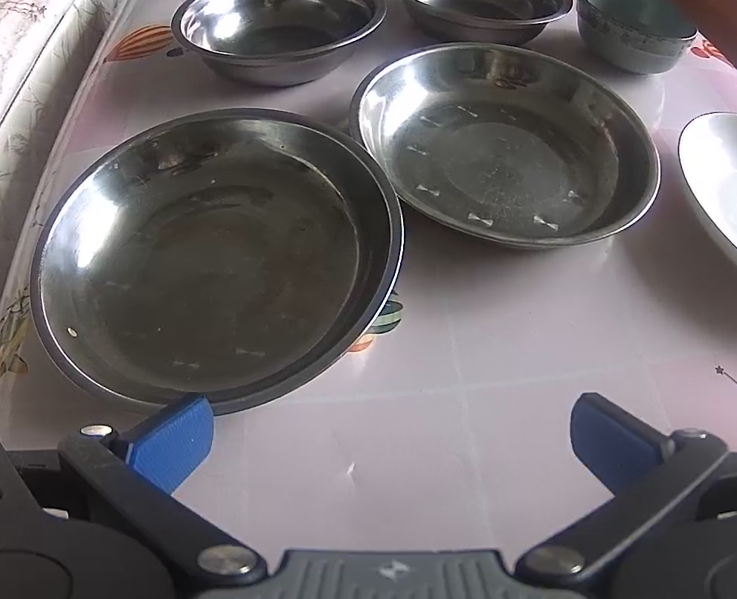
The point at (712, 14) sits 0.852 m from the camera.
The distance from the camera to the point at (685, 492) comes out to 0.071 m.
A straight line from the point at (26, 333) to the table at (461, 379) would be 0.240 m long.
In the real scene, the point at (561, 82) and the point at (238, 291) are separated by 0.270 m, point to point.
